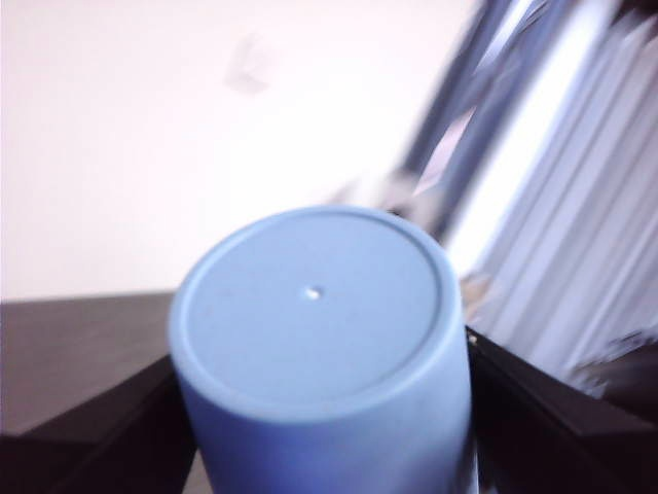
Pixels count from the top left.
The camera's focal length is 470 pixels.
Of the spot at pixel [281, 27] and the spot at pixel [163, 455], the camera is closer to the spot at pixel [163, 455].
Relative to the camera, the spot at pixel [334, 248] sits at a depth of 0.10m.
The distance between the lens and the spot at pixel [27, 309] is 0.72m.
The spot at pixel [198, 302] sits 0.09m from the camera.
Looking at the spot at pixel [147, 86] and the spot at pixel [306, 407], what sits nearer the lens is the spot at pixel [306, 407].
